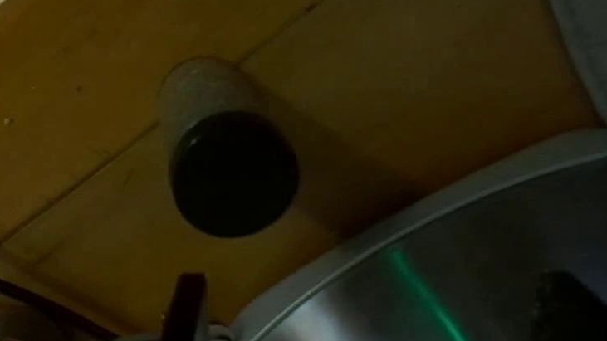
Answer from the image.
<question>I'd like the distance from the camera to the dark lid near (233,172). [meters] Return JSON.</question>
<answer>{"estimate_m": 0.207}</answer>
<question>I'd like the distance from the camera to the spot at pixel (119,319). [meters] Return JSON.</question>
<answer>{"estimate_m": 0.324}</answer>
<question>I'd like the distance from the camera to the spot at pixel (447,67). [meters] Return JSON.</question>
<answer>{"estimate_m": 0.312}</answer>
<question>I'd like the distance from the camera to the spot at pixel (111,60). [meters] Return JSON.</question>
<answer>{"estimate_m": 0.272}</answer>
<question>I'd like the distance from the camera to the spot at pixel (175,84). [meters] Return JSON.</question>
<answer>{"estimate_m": 0.263}</answer>
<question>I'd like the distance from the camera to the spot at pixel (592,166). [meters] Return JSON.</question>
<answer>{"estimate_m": 0.297}</answer>
